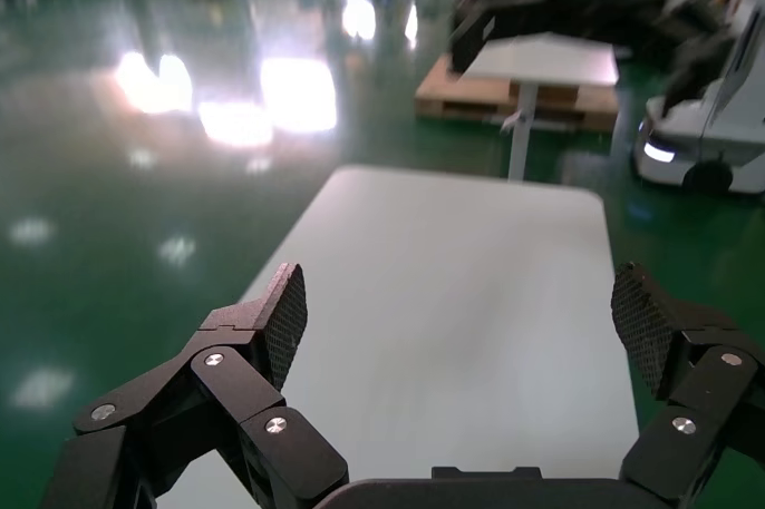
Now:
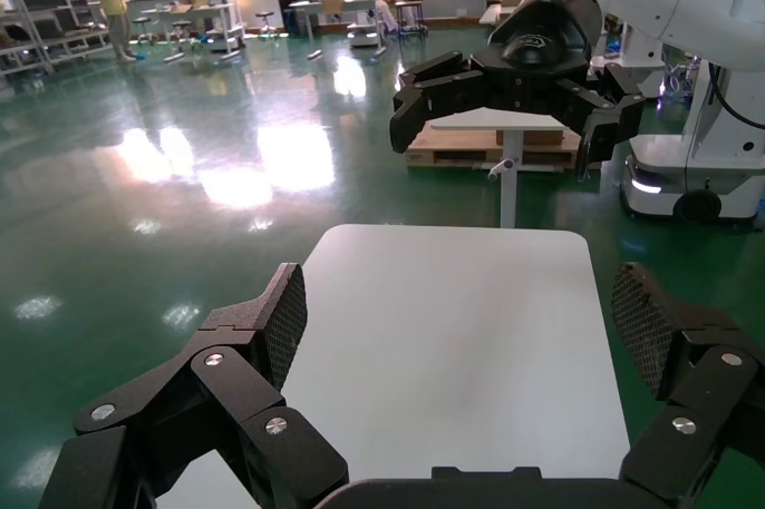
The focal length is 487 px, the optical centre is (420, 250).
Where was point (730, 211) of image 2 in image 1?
[741, 184]
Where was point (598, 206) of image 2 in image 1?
[606, 170]
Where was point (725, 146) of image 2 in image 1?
[744, 117]
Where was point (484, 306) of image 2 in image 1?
[492, 263]
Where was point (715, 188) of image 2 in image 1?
[728, 160]
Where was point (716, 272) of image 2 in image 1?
[719, 245]
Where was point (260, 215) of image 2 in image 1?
[260, 155]
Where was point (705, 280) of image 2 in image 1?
[707, 252]
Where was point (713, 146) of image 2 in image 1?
[732, 116]
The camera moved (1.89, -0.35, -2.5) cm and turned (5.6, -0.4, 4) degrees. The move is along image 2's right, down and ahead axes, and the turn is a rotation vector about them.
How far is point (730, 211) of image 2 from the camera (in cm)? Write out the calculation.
Same point in image 1: (741, 184)
Lens distortion: small
Corrected for the turn = (741, 184) rotated by (-5.6, 0.4, -4) degrees = (739, 210)
Shift in x = 739 - 730 = 9 px, too small to triangulate
Depth ~ 216.8 cm
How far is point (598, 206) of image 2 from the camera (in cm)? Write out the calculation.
Same point in image 1: (606, 170)
Lens distortion: small
Corrected for the turn = (606, 170) rotated by (-5.6, 0.4, -4) degrees = (603, 205)
Shift in x = 603 - 598 = 5 px, too small to triangulate
Depth ~ 238.3 cm
